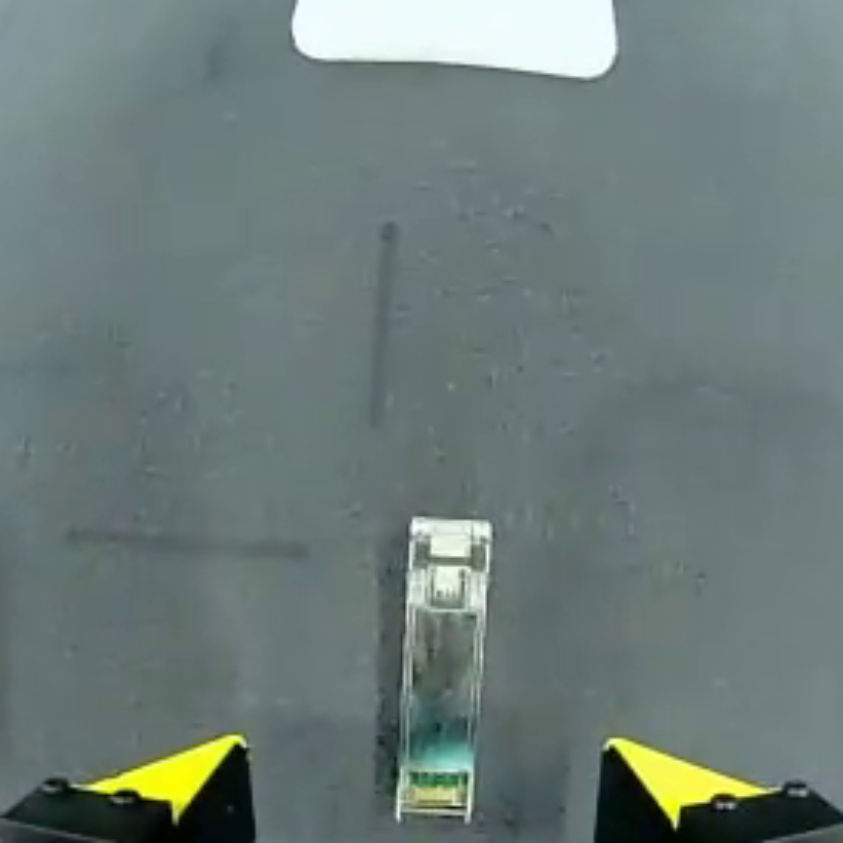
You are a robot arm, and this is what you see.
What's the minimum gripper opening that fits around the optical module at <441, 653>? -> 0.015 m
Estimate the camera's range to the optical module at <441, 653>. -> 0.114 m
